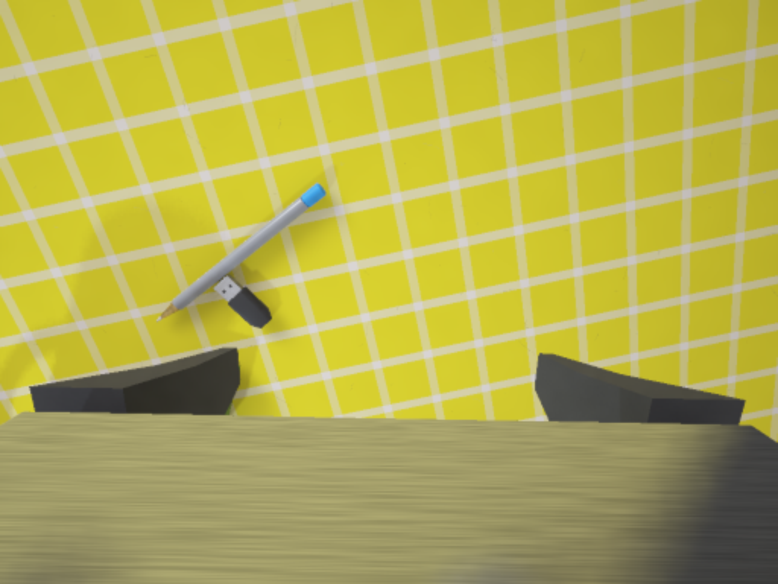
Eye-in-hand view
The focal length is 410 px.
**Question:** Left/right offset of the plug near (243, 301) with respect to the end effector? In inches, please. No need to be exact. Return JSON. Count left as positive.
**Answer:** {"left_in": 3}

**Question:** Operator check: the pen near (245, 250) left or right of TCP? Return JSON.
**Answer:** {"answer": "left"}

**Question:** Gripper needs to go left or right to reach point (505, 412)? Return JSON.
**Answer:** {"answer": "right"}

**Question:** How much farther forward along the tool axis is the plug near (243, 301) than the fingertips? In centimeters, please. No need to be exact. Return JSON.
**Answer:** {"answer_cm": 11}

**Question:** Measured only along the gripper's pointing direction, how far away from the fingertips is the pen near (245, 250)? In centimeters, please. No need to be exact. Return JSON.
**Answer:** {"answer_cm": 11}

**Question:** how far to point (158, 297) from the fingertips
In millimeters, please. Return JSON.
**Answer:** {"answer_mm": 184}

